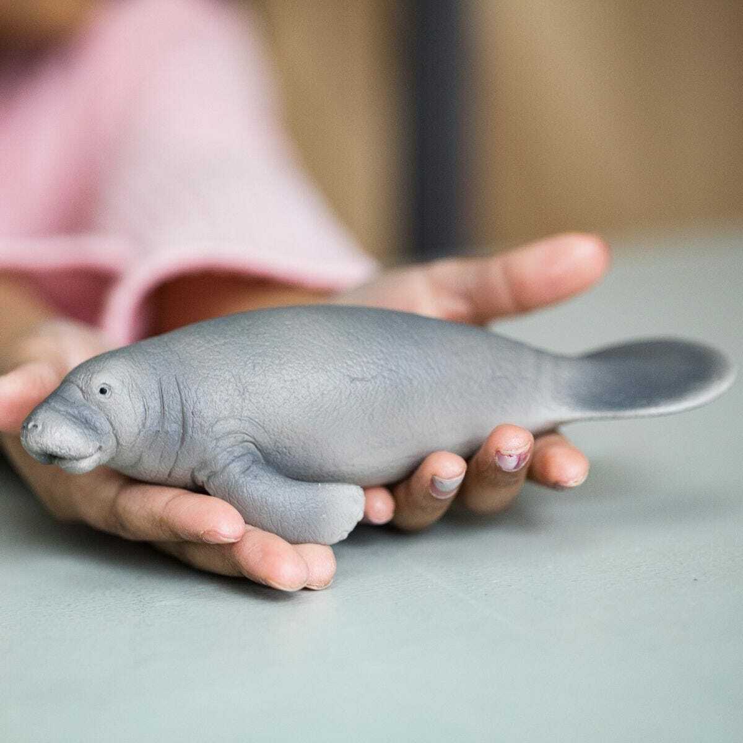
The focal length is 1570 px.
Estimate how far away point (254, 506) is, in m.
0.358
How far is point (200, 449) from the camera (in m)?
0.366
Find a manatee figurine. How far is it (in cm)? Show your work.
Location: (338, 404)
Endpoints: (21, 435), (733, 373)
Apparent size = √((733 - 21)² + (435 - 373)²) = 715 px
Physical size ≈ 17.0 cm
Depth = focal length · physical size / apparent size = 1570 · 17.0 / 715 = 37.3 cm
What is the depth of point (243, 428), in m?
0.365
